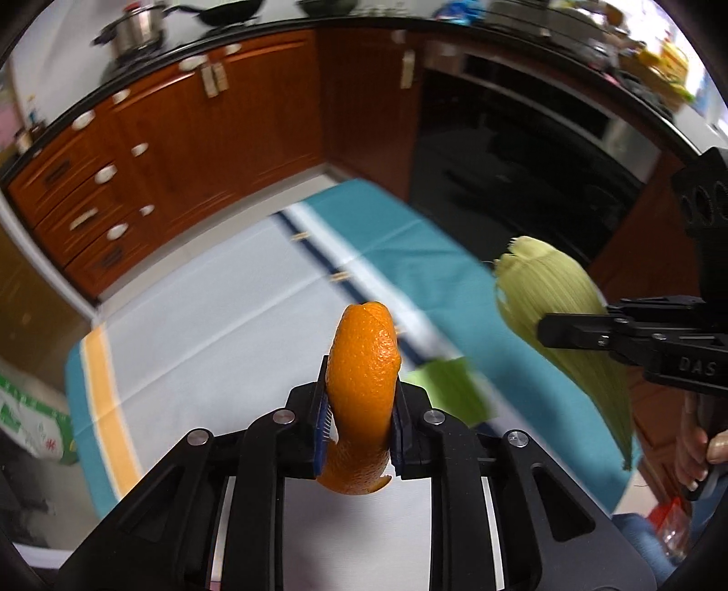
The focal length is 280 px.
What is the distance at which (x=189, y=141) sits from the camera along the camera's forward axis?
2.429 ft

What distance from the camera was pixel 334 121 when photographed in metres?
0.98

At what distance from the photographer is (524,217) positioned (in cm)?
59.3

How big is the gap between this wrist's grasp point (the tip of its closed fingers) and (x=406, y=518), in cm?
17.0

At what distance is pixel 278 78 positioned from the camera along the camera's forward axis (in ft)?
2.52

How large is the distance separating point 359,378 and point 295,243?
0.983 ft

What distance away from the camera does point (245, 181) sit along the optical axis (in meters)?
1.02

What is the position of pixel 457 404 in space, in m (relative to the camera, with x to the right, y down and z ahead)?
(0.096, 0.104, 0.239)

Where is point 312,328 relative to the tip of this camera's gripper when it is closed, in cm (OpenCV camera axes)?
(-4.5, -0.1, 15.7)

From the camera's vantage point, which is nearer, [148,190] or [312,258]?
[312,258]

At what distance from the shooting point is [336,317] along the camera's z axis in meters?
0.29

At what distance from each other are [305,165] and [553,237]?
104.4cm

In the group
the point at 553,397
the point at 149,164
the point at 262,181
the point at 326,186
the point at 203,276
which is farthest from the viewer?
the point at 326,186

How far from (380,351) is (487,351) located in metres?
0.23

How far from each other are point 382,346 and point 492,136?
2.216 ft

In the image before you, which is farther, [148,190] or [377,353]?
[148,190]

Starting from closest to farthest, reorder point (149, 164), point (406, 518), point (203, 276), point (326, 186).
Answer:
point (406, 518) → point (203, 276) → point (149, 164) → point (326, 186)

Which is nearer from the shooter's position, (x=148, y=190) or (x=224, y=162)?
(x=148, y=190)

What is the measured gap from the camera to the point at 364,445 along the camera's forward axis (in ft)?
0.28

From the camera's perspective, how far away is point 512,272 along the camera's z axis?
0.485 feet

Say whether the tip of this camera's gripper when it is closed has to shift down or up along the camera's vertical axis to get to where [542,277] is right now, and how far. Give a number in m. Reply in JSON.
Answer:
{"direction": "up", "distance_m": 0.045}

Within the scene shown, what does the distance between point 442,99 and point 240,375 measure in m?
0.75

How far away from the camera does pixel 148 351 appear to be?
0.873 ft

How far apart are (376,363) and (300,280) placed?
25.1 cm

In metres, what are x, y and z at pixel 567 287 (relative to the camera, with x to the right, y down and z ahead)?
(0.116, -0.004, 0.122)

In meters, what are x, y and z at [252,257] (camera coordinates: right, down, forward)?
(-0.134, -0.049, 0.344)

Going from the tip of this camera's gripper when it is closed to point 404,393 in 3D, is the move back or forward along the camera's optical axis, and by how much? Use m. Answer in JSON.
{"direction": "back", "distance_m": 0.037}
